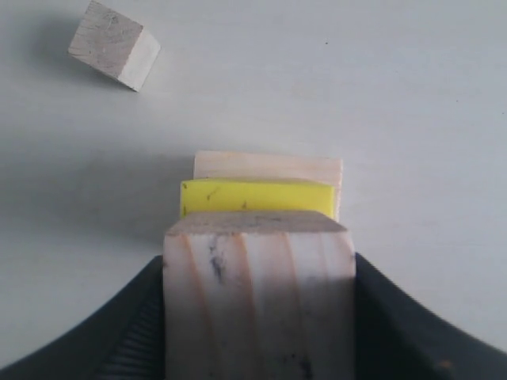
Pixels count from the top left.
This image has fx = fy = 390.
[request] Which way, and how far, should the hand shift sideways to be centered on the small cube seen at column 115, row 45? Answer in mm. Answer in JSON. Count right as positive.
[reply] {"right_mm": -86}
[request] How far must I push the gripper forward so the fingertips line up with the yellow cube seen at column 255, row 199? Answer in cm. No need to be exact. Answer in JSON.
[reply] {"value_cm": 4}
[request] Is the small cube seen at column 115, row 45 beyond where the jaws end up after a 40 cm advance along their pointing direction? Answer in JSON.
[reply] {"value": false}
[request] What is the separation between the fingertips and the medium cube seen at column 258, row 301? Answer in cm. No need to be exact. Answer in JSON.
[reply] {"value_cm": 2}
